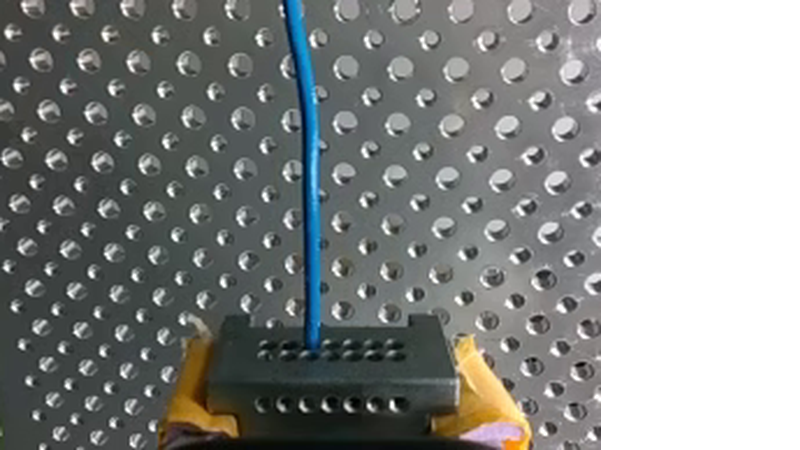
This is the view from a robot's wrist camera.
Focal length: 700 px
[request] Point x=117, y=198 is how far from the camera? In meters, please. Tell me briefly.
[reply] 0.296 m, roughly.
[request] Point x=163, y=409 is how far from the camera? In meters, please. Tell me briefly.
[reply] 0.331 m or so.
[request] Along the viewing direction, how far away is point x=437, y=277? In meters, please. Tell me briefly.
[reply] 0.285 m.
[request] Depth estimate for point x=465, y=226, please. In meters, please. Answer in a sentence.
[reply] The camera is 0.273 m from point x=465, y=226.
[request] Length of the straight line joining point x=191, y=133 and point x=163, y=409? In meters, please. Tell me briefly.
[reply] approx 0.136 m
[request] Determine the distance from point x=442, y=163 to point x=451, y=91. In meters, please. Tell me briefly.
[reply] Around 0.027 m.
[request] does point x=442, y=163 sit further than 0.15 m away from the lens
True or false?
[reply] True.
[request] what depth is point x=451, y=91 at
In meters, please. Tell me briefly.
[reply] Somewhere near 0.256 m.
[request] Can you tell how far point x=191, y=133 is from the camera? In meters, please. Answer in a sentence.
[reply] It's about 0.280 m away.
